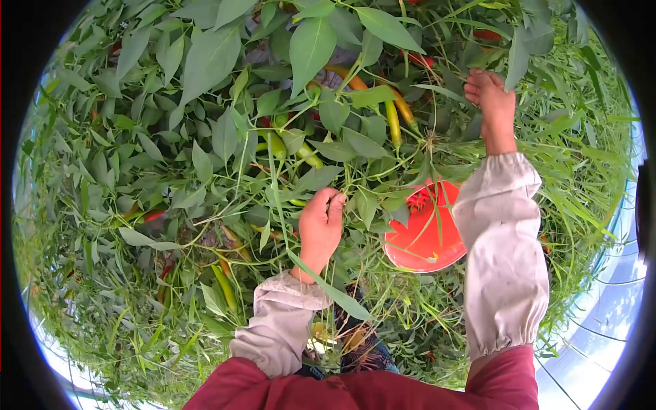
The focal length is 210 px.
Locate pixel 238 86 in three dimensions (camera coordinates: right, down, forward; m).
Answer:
(-0.128, -0.174, 0.231)

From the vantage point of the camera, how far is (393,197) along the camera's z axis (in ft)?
0.99

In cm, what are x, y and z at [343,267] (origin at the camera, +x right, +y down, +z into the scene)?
(2.2, 10.2, 38.0)

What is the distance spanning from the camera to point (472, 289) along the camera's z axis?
209mm

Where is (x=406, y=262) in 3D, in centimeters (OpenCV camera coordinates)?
(22.4, 15.0, 59.2)

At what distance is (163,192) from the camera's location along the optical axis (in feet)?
1.23

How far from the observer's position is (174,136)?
275 millimetres

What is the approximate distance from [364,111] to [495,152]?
8.61 inches

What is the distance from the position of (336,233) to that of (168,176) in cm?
35.7

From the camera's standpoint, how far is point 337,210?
1.123ft

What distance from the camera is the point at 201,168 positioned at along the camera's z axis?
9.08 inches

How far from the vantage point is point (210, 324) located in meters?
0.34

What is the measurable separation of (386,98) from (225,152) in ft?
0.84

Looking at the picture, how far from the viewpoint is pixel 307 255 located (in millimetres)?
343

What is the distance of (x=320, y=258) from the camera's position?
0.34 m
